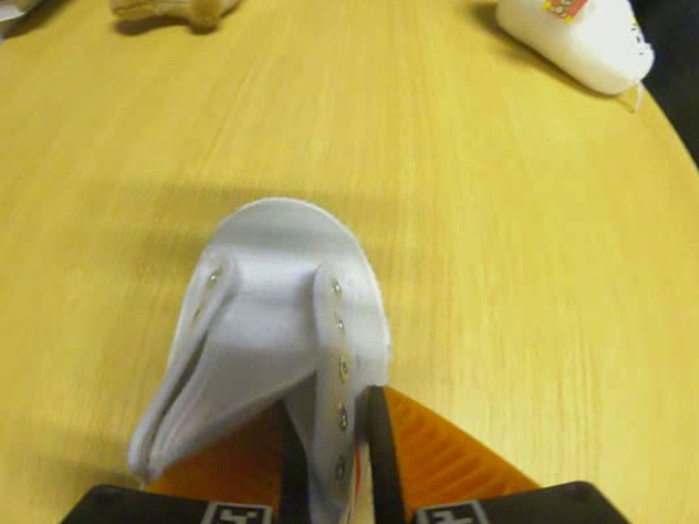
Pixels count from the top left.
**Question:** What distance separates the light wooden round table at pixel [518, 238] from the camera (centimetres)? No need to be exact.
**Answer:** around 24 cm

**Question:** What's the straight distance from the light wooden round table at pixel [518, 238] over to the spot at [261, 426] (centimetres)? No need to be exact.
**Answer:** around 19 cm

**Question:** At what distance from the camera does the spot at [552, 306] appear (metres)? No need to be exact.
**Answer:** around 0.22 m

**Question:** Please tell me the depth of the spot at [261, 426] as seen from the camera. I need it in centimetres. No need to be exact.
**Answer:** around 12 cm

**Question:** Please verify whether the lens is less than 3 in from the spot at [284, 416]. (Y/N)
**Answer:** N

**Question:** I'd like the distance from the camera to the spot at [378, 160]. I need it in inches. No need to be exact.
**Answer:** around 10 in

